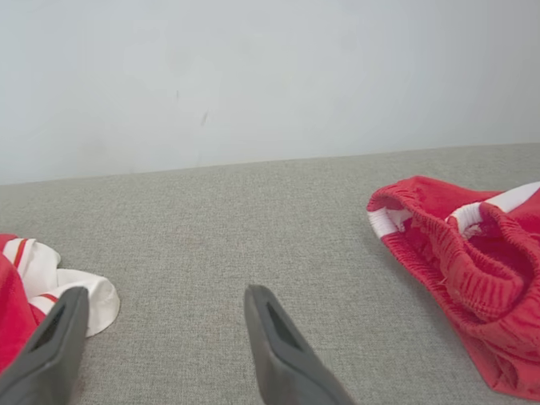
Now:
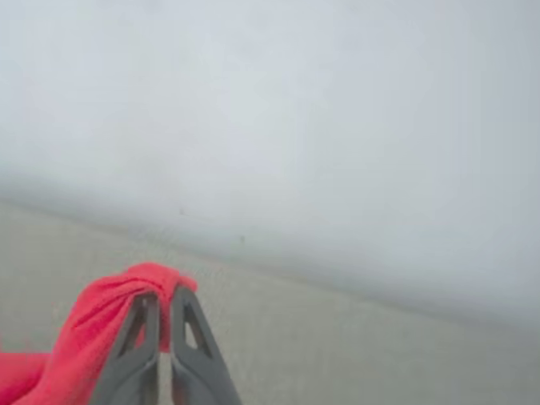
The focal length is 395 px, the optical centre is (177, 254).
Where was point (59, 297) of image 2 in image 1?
[14, 200]
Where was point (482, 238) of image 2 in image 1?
[355, 78]
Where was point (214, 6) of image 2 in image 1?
out of view
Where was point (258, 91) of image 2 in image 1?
[146, 7]
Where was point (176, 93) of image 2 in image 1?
[80, 33]
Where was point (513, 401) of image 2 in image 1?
[422, 152]
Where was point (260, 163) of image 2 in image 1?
[166, 76]
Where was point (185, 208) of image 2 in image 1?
[115, 153]
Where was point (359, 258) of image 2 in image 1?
[273, 141]
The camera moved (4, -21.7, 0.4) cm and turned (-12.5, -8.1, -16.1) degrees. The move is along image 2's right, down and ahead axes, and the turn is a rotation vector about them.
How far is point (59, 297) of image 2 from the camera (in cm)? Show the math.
Same point in image 1: (14, 200)
Lens distortion: small
Without the rotation = (14, 200) rotated by (12.5, 8.1, 16.1) degrees = (101, 76)
Disparity in y = 76 - 297 = -221 px
Pixels from centre = 76 - 254 = -178 px
Depth = (focal length * move down - pixels from centre * move ahead) / disparity = (395 * (-21.7) - (-178) * 0.4) / (-221) = (-8571.5 - (-71.2)) / (-221) = -8500.3 / (-221) = 38.5 cm
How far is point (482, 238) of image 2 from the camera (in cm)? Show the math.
Same point in image 1: (355, 78)
Lens distortion: too large to triangulate
Estimated depth ≈ 38.6 cm
